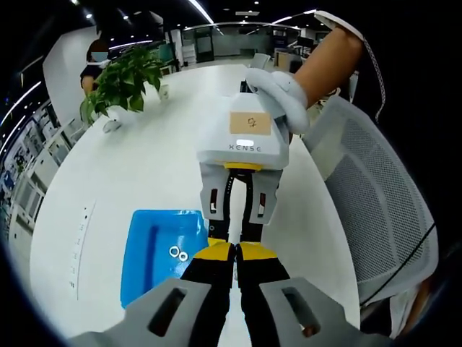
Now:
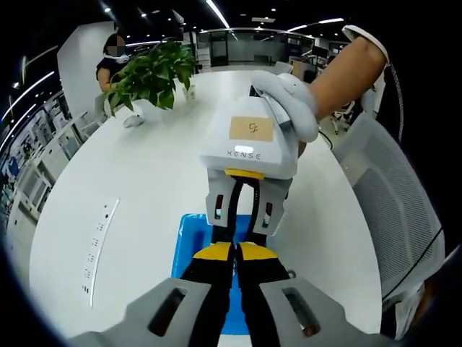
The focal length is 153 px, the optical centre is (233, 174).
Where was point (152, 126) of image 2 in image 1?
[129, 129]
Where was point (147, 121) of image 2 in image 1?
[124, 124]
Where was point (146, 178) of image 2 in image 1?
[117, 179]
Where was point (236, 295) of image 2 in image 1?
hidden
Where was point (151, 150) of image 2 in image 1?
[123, 152]
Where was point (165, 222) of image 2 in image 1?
[129, 218]
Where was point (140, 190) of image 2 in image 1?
[112, 191]
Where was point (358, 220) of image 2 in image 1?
[328, 214]
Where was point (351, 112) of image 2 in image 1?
hidden
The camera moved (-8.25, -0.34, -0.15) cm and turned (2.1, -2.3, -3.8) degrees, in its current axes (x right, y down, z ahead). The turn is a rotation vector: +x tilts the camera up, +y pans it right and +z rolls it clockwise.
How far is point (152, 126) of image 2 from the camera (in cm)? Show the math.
Match in image 1: (129, 129)
Lens distortion: too large to triangulate
Depth ≈ 53.5 cm
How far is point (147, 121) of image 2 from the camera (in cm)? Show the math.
Match in image 1: (124, 124)
Lens distortion: too large to triangulate
Depth ≈ 58.6 cm
